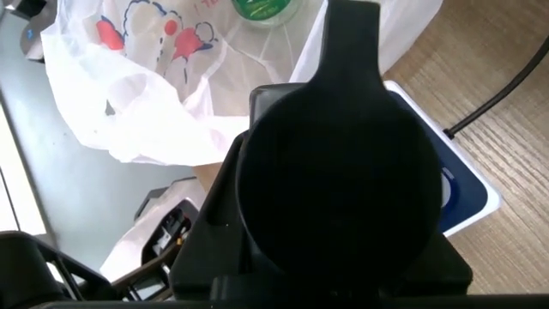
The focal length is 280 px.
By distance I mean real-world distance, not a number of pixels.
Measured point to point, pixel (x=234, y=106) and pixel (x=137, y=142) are 111 millimeters apart.
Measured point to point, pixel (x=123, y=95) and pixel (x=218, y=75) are 119 millimeters apart.
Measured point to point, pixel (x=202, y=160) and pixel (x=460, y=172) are 163 millimeters apart.
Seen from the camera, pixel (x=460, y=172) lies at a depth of 150 millimeters.
